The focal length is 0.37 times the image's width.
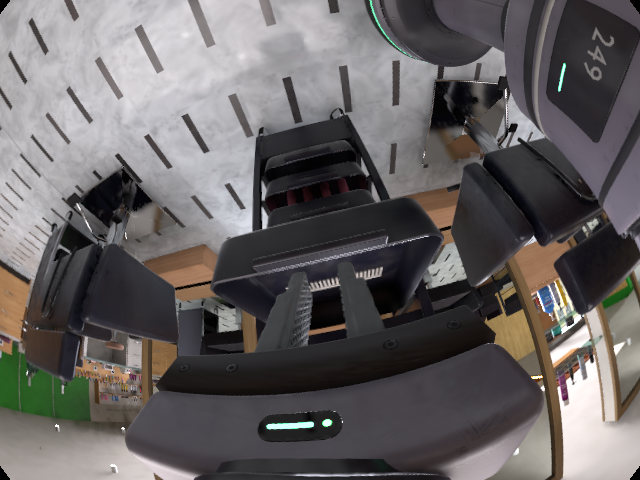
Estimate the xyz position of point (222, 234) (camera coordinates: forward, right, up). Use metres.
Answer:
(1.415, -0.620, 0.035)

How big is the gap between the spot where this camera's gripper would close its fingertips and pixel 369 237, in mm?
69

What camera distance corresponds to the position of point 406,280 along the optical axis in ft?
1.423

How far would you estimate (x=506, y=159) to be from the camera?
0.523 m

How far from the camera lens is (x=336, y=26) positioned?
55.8 centimetres

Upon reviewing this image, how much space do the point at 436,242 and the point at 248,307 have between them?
0.294 m

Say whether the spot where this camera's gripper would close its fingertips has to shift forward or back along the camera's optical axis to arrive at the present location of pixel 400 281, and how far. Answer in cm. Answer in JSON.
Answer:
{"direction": "forward", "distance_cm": 29.4}

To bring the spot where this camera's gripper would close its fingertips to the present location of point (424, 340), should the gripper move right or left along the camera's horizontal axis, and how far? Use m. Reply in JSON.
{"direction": "right", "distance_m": 0.026}

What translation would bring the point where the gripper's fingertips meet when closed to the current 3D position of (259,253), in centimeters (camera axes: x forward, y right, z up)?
(7.7, -7.1, 1.7)

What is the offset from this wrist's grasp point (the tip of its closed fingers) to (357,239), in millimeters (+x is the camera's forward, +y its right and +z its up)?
(41, 32, 33)

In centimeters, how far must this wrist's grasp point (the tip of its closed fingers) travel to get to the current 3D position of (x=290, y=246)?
8.6

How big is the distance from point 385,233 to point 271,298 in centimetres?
32.2

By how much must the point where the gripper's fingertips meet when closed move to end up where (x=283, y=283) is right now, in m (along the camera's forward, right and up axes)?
(0.247, -0.071, -0.048)

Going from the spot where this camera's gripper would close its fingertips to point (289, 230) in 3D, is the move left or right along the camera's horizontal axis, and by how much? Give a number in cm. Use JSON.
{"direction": "left", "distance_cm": 3.9}

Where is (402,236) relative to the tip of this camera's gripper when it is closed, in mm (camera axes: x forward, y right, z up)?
(55, 83, 36)

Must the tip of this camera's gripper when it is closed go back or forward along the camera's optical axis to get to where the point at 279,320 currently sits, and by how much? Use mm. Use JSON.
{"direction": "back", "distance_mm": 70}

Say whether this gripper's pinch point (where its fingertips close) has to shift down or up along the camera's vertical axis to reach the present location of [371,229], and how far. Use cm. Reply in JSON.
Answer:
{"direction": "up", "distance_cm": 4.4}

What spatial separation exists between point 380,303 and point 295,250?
1.275 ft

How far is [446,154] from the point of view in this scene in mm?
1091

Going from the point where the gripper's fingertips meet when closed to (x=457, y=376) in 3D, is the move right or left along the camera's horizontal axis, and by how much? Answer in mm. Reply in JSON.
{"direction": "right", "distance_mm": 28}
